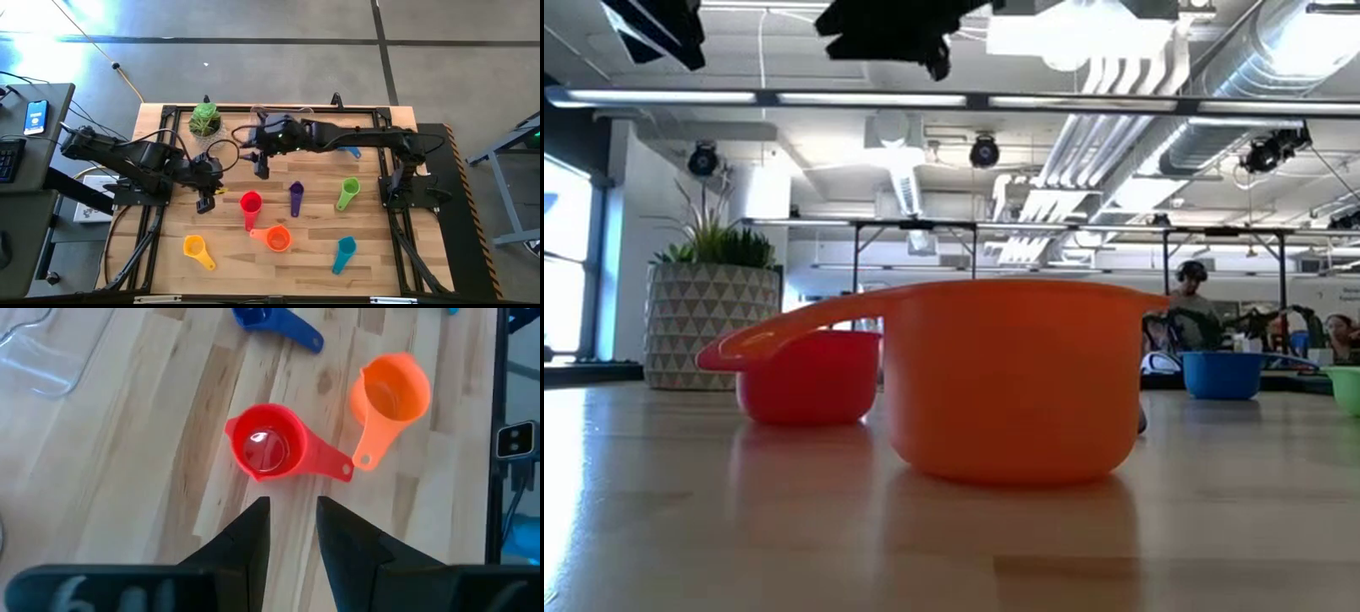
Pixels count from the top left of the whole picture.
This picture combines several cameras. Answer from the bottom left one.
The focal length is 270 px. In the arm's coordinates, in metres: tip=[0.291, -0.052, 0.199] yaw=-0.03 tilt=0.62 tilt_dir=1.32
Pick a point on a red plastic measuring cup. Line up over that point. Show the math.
Red plastic measuring cup: pixel (272, 449)
Where the gripper would land: (253, 525)
Gap right in the picture ≈ 0.016 m
Gap up in the picture ≈ 0.079 m
Picture right, in the arm's axes = (cos(yaw), sin(yaw)) = (cos(-0.03), sin(-0.03)) = (1.000, -0.030)
Picture up, in the arm's axes = (-sin(yaw), cos(yaw)) = (0.030, 1.000)
Move = gap right × picture right + gap up × picture up = 0.016 × (1.000, -0.030) + 0.079 × (0.030, 1.000) = (0.018, 0.079) m
Goal = tip + move = (0.291, -0.052) + (0.018, 0.079) = (0.309, 0.027) m
Length of the move = √(0.018² + 0.079²) = 0.081 m
Lined up before the move (within 0.02 m)? 0.081 ≥ 0.02, so no
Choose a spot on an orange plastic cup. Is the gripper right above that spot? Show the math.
Orange plastic cup: pixel (389, 391)
Where the gripper would land: (253, 525)
Gap right in the picture ≈ 0.175 m
Gap up in the picture ≈ 0.170 m
Picture right, in the arm's axes = (cos(yaw), sin(yaw)) = (cos(-0.03), sin(-0.03)) = (1.000, -0.030)
Picture up, in the arm's axes = (-sin(yaw), cos(yaw)) = (0.030, 1.000)
Move = gap right × picture right + gap up × picture up = 0.175 × (1.000, -0.030) + 0.170 × (0.030, 1.000) = (0.180, 0.165) m
Goal = tip + move = (0.291, -0.052) + (0.180, 0.165) = (0.471, 0.113) m
Length of the move = √(0.180² + 0.165²) = 0.244 m
Lined up (within 0.02 m)? 0.244 ≥ 0.02, so no
